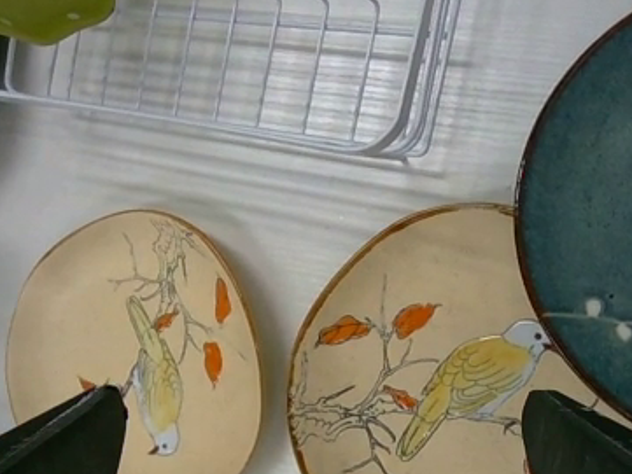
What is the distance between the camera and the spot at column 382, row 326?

38 cm

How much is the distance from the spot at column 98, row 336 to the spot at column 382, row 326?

20 cm

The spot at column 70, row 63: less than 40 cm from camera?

No

